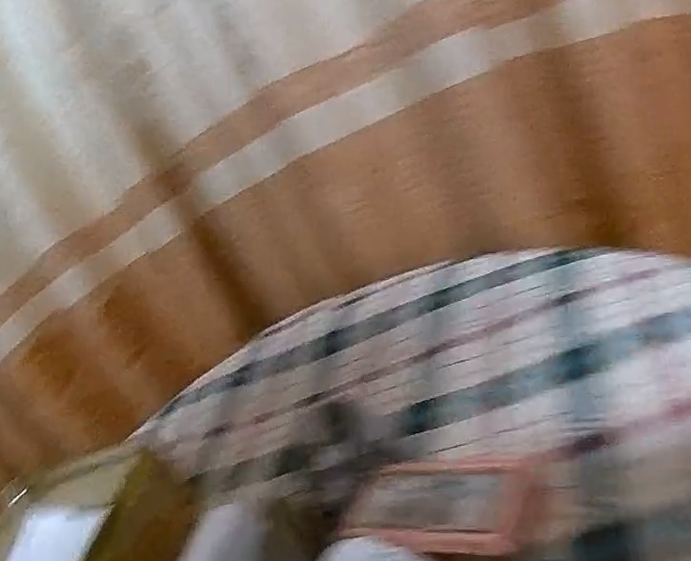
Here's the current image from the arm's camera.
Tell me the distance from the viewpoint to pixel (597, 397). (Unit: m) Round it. 0.22
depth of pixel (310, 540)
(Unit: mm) 229
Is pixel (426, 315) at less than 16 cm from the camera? No
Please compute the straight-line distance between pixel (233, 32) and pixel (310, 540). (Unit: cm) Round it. 39
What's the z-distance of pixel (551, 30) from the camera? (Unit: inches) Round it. 16
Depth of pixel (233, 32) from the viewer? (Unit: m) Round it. 0.44
